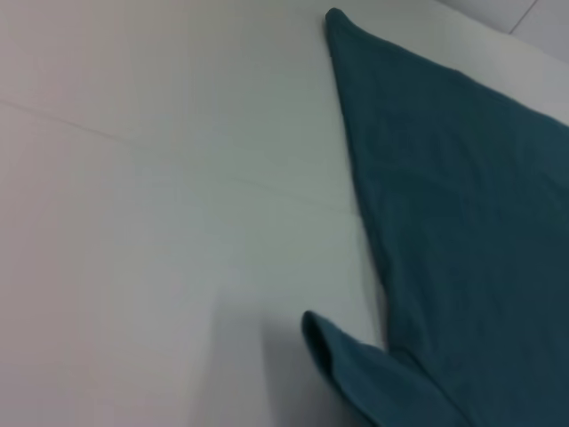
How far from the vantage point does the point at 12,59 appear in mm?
318

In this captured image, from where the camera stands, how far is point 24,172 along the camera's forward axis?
266mm

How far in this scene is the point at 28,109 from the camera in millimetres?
296

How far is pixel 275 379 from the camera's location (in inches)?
9.83

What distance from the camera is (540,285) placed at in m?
0.407

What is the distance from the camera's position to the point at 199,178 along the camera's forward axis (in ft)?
1.051

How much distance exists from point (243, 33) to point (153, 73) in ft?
0.430

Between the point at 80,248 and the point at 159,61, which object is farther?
the point at 159,61

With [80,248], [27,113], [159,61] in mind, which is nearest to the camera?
[80,248]

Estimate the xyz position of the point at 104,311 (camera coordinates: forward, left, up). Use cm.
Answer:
(23.5, 7.5, -4.1)

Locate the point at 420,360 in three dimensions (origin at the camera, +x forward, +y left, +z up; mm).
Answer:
(294, -77, -77)

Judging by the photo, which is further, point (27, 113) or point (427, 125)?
point (427, 125)

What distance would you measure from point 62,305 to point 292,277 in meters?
0.120

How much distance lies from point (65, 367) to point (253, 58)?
314 millimetres

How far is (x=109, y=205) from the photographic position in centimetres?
27.6

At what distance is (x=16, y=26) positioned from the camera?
34.0cm

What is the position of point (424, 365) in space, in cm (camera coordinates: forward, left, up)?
(29.2, -7.8, -7.9)

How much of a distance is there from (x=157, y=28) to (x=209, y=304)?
24.9 cm

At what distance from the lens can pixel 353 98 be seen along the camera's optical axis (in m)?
0.475

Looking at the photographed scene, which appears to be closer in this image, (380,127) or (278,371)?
(278,371)

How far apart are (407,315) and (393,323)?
0.040 ft

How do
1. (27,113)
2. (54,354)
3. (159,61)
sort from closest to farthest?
(54,354)
(27,113)
(159,61)

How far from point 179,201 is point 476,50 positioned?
59.8 cm
